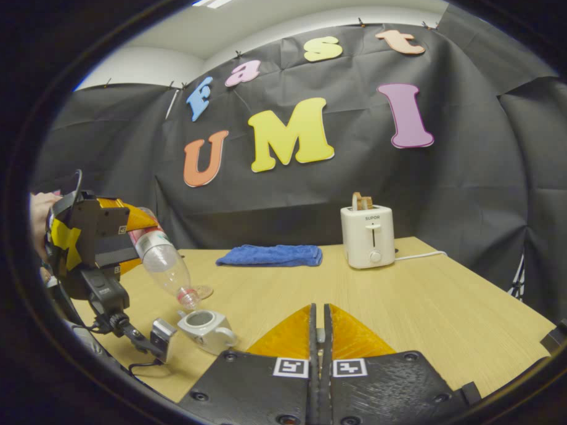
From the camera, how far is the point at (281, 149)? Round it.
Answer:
31 in
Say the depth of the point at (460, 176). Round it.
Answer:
18 in
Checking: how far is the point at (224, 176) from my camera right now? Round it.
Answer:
36 in
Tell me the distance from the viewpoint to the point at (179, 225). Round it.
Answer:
42 in
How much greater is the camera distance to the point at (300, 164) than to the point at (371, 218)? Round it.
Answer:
12 in
